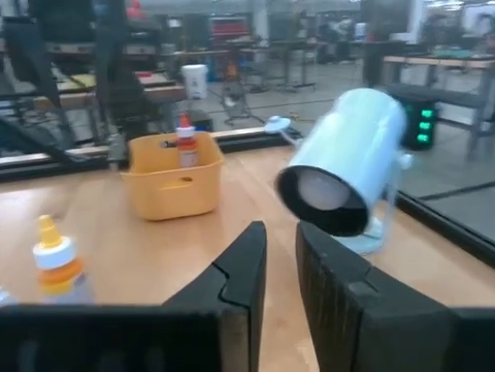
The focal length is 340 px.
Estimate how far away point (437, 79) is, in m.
3.180
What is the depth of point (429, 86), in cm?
323.6
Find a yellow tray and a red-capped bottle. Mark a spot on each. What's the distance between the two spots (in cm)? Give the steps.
Yellow tray: pixel (173, 181), depth ~ 44.8 cm
Red-capped bottle: pixel (187, 142), depth ~ 56.7 cm
Offset in the image plane ~ 6.7 cm
Depth offset = 56.7 - 44.8 = 11.9 cm
Straight-line distance = sqrt(offset in the image plane**2 + depth offset**2) = sqrt(6.7**2 + 11.9**2) = 13.7 cm
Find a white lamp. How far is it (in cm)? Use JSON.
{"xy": [349, 169], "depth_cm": 32.4}
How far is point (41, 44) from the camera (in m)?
0.316
